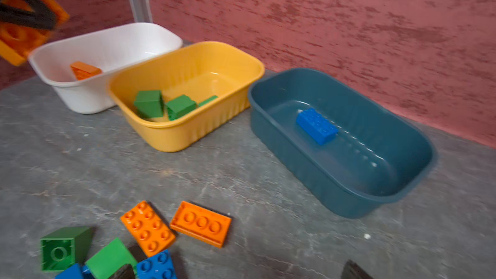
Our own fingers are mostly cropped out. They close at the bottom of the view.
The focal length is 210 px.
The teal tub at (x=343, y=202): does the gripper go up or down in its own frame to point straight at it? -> Down
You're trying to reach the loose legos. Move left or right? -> Left
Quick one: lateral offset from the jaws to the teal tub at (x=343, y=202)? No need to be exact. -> Right: 13 centimetres
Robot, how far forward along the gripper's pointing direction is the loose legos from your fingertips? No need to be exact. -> Approx. 12 centimetres
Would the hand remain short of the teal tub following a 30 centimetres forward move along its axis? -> No
